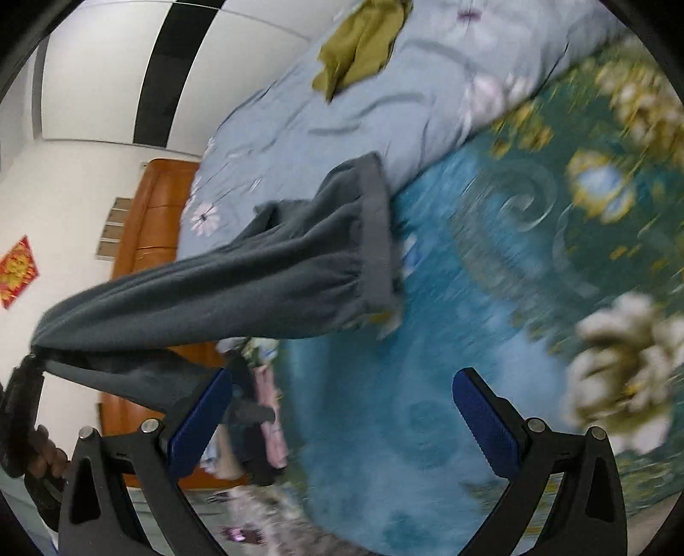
The distance between the lens and the surface at x=415, y=343 is 33.3 centimetres.
Relative to the camera, the surface at x=545, y=382 sits at a depth of 18.8 centimetres.
For the surface at x=376, y=408 versus the surface at x=528, y=350, the deeper object is the surface at x=376, y=408.
From the lens, the surface at x=557, y=317 is about 18.5 centimetres away.
The surface at x=534, y=158 lies at a distance from the surface at x=557, y=317 of about 17.3 centimetres.
